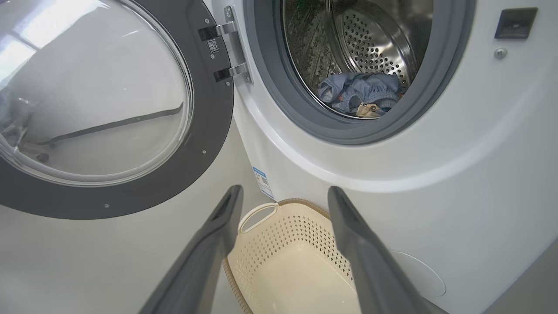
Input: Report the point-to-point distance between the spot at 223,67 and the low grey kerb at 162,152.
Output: Can't see any low grey kerb
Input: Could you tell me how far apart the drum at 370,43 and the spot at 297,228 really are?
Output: 0.504 meters
